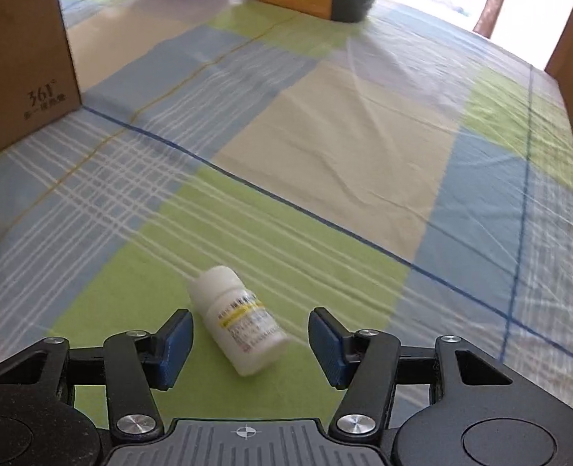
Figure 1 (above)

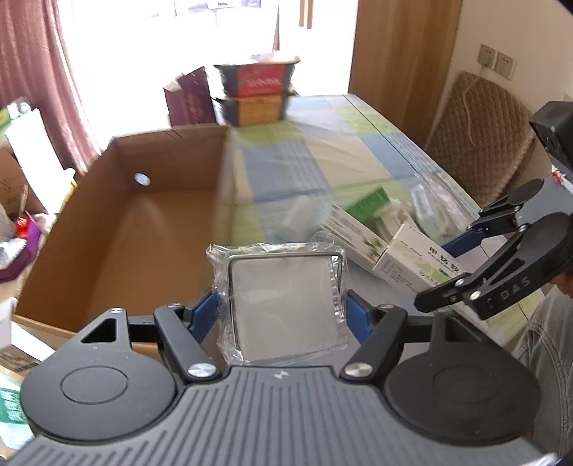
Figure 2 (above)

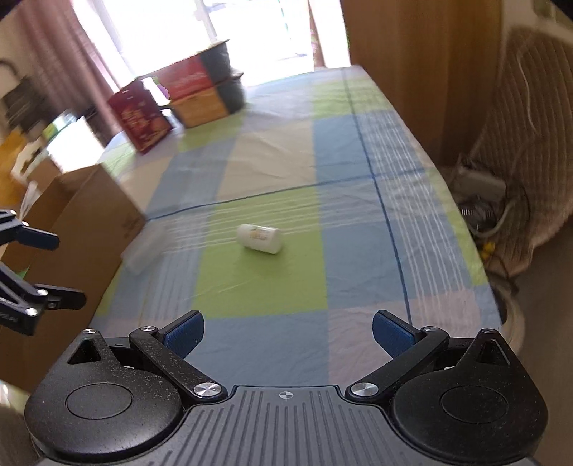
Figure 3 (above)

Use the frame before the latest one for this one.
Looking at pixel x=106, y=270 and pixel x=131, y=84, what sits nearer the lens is pixel x=106, y=270.
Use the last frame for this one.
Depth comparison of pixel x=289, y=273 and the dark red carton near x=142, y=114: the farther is the dark red carton near x=142, y=114.
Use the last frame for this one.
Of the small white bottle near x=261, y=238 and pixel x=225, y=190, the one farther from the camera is pixel x=225, y=190.
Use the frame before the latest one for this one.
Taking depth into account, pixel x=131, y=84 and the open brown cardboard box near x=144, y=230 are 158.3 centimeters apart.
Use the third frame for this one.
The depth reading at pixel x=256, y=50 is 249.2 centimeters.
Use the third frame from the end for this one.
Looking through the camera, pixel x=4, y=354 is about 14.9 centimeters away.
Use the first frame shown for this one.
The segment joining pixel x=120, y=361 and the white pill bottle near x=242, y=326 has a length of 8.1 centimeters.
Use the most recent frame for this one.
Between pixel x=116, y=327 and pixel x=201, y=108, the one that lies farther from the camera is pixel x=201, y=108.
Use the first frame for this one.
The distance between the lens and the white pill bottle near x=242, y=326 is 15.6 centimeters.
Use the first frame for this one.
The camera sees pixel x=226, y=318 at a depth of 15.8 centimeters.
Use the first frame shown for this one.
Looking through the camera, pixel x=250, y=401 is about 16.2 centimeters away.
